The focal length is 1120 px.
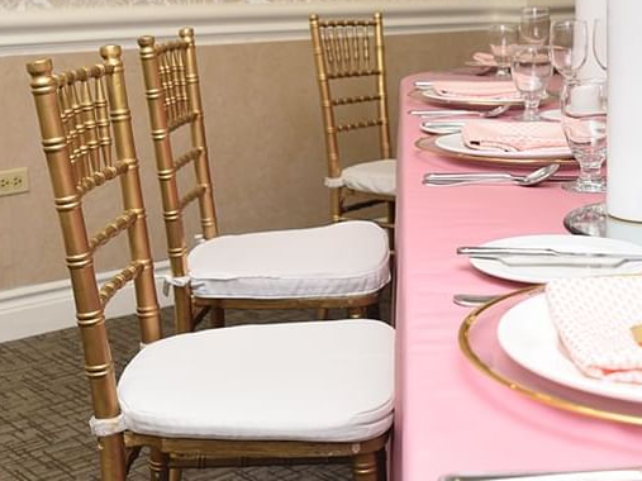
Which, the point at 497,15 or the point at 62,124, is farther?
the point at 497,15

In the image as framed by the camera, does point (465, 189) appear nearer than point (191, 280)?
Yes

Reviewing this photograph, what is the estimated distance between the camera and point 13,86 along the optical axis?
3332 millimetres

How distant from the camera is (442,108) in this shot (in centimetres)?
235

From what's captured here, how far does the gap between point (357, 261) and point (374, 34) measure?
1676 mm

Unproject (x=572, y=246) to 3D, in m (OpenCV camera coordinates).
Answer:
(0.26, 0.01, 1.14)

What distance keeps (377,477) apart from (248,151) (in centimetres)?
252

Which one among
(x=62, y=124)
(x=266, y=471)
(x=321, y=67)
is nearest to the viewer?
(x=62, y=124)

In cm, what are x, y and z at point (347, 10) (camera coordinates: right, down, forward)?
(10, -86, 415)

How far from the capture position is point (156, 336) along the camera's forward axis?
1822 millimetres

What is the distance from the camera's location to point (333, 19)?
4121mm

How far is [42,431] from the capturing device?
2.75 meters

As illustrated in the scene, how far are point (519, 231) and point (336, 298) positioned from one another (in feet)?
2.69

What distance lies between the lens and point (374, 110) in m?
4.46

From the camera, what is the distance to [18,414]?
286 cm

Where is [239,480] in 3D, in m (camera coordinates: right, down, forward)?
(-0.16, 0.50, 2.44)

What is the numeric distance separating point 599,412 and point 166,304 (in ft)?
10.6

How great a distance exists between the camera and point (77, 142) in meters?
1.59

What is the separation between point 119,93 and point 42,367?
5.53 feet

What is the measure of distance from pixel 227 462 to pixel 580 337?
32.4 inches

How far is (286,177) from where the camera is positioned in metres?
4.10

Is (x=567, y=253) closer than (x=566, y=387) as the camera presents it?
No

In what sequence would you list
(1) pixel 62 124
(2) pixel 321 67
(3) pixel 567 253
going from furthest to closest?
(2) pixel 321 67 → (1) pixel 62 124 → (3) pixel 567 253
